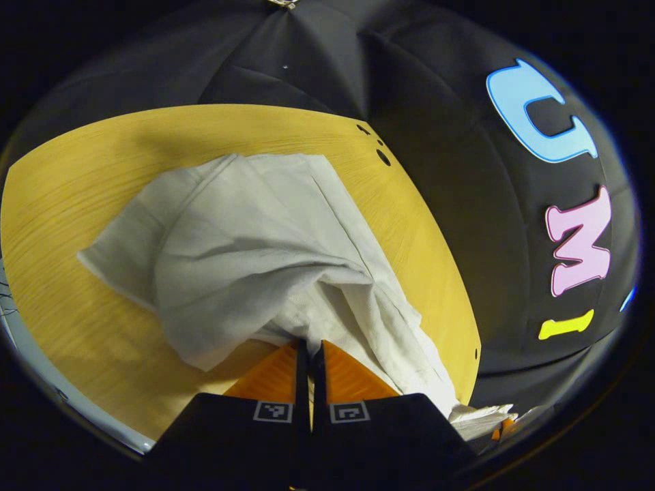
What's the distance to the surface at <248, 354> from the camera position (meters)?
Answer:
0.109 meters, roughly.
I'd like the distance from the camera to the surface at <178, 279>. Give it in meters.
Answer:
Close to 0.092 meters.
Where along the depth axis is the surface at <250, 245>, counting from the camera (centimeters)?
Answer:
Looks like 12.8 centimeters.
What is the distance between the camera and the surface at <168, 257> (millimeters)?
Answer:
That's 92 millimeters.
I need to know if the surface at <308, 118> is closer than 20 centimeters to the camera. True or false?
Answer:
False.
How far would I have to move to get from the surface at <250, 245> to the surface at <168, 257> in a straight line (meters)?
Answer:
Approximately 0.050 meters.
